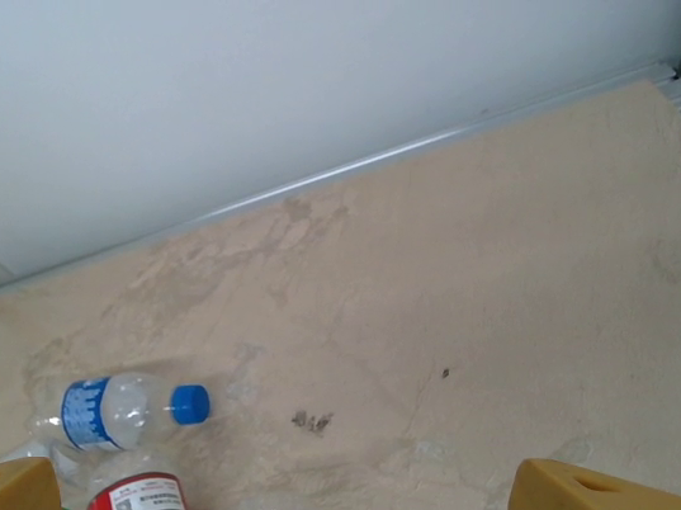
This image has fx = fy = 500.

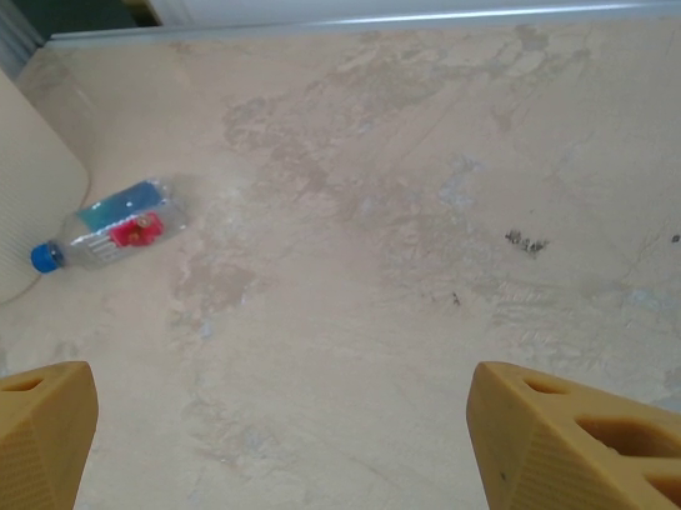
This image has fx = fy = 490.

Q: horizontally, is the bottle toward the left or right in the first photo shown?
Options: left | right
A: left
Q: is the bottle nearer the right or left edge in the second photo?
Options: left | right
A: left
